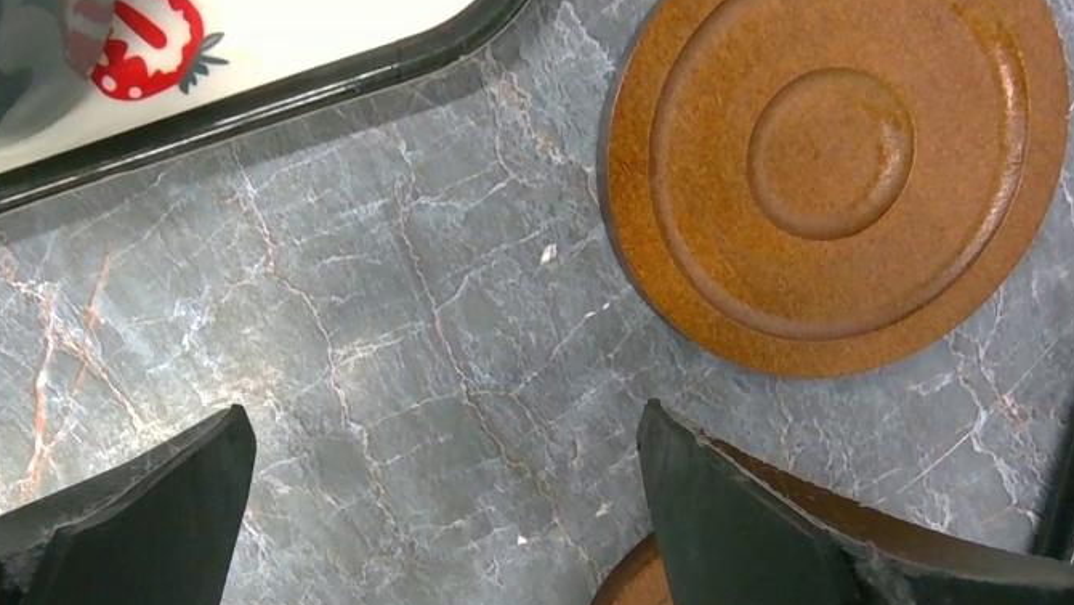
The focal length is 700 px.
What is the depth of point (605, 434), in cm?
18.9
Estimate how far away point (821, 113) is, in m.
0.165
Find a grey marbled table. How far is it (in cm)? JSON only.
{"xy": [417, 310], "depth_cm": 18.1}
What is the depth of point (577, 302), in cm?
18.1
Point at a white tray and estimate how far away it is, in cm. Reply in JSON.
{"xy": [305, 21], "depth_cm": 16.0}
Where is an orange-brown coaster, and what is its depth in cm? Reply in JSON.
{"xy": [834, 158], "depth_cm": 16.7}
